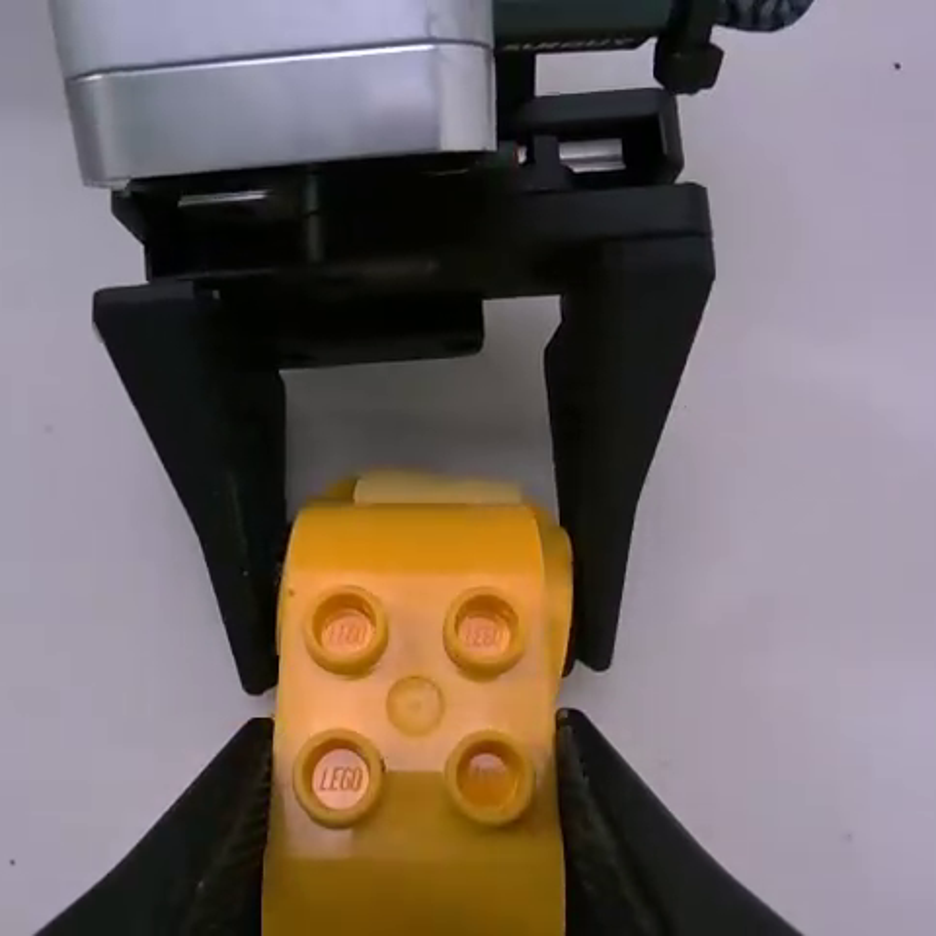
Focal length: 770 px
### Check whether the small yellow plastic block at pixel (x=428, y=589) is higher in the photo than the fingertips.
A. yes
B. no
A

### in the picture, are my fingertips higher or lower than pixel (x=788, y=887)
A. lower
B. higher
B

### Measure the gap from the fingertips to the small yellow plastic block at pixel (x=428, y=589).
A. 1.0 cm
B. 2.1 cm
B

